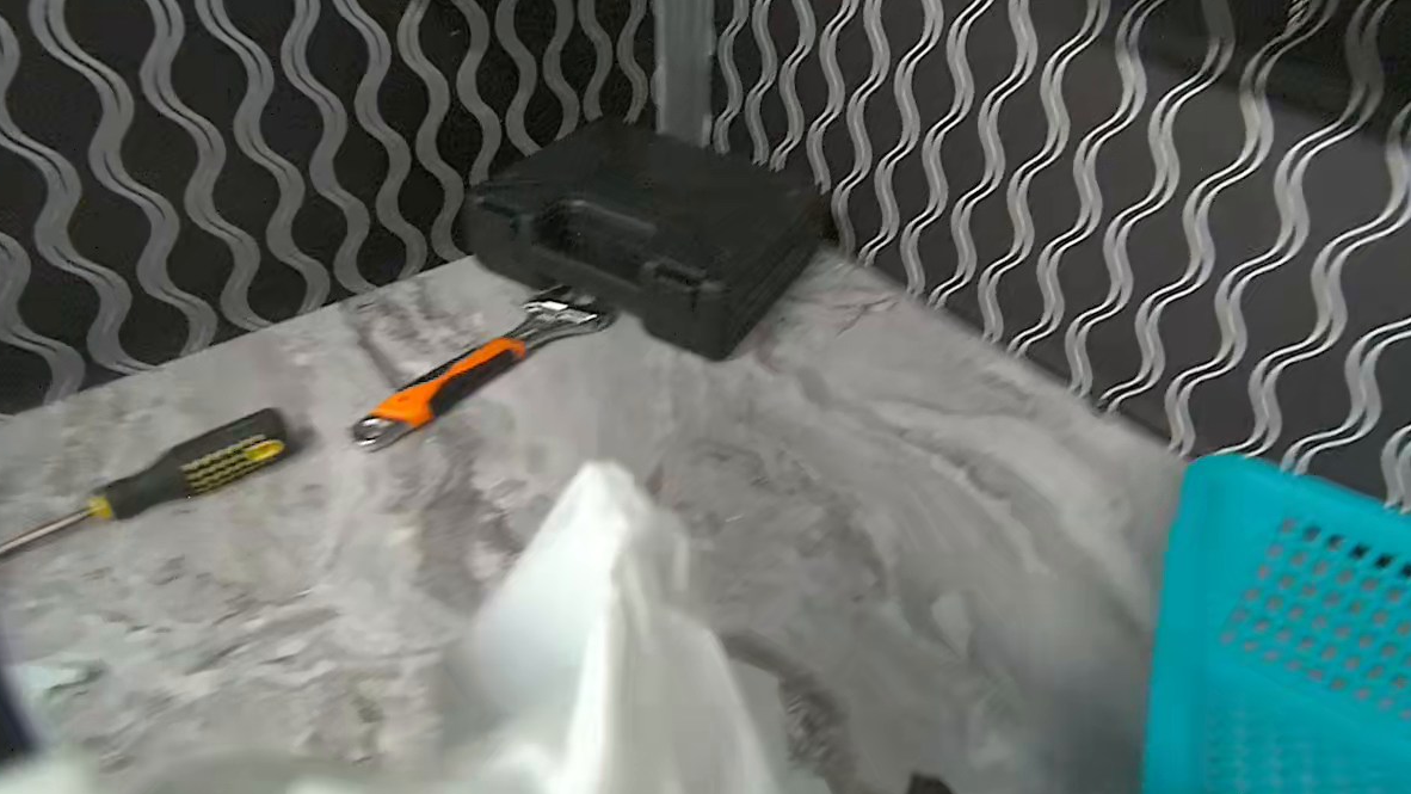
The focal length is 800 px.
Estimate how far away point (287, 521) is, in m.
0.445
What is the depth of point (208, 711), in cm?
36.2
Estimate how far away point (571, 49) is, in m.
0.732
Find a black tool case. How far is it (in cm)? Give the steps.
Position in the image: (685, 232)
Endpoints: (499, 174), (791, 280)
Apparent size = sqrt((791 - 499)^2 + (280 - 174)^2) = 311 px
Real size: about 24.6 cm
Distance = focal length * real size / apparent size = 800 * 24.6 / 311 = 63.3 cm
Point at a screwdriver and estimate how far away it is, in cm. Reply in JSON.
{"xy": [199, 466], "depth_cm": 45.5}
